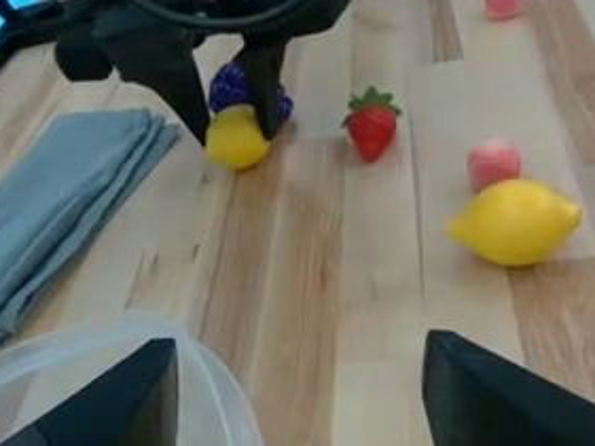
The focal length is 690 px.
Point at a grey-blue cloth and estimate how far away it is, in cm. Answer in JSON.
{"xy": [45, 210], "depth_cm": 49.1}
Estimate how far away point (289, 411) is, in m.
0.332
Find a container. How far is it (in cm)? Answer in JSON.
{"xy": [96, 347], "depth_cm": 40.2}
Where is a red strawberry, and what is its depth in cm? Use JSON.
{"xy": [369, 123], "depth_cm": 45.0}
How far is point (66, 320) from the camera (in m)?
0.428
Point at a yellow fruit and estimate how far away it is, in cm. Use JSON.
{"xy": [519, 218], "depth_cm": 33.7}
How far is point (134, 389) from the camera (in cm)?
8.4
